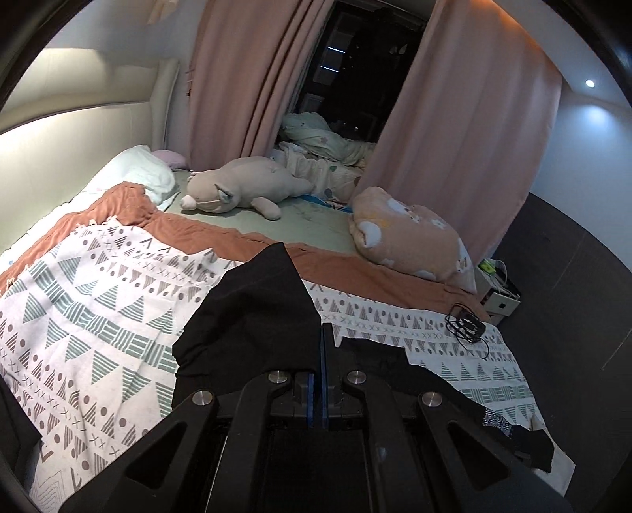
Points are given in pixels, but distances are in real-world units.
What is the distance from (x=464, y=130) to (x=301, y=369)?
1416 mm

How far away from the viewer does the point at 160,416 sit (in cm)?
27.1

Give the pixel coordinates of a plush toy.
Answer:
(237, 190)

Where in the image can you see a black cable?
(466,324)

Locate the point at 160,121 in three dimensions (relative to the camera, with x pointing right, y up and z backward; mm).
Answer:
(-809, 767, -916)

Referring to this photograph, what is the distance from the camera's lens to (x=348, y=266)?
0.799 m

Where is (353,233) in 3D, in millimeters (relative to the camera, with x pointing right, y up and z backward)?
(160, 139, -995)

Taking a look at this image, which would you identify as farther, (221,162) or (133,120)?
(221,162)

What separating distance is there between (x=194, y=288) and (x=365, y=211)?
2.314 feet

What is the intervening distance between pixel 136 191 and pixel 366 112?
1.759m

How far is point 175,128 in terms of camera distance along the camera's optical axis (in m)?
1.006

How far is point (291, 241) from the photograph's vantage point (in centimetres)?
85.5

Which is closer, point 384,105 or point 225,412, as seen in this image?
point 225,412

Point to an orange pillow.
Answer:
[415,237]

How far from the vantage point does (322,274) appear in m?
0.720

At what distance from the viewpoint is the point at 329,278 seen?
28.23 inches

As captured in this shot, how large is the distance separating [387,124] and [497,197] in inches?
31.99

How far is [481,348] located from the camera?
25.50 inches

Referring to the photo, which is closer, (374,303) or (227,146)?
(374,303)

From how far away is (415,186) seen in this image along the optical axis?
3.880 feet

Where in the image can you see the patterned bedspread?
[99, 316]
